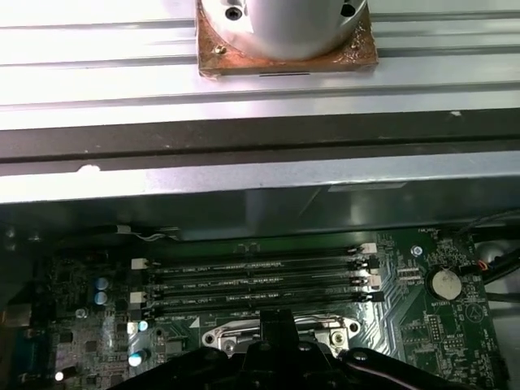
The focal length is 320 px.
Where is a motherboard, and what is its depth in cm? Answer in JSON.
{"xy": [396, 292], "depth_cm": 21.8}
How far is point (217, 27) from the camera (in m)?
0.274
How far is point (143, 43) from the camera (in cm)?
28.5
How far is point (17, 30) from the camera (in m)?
0.284
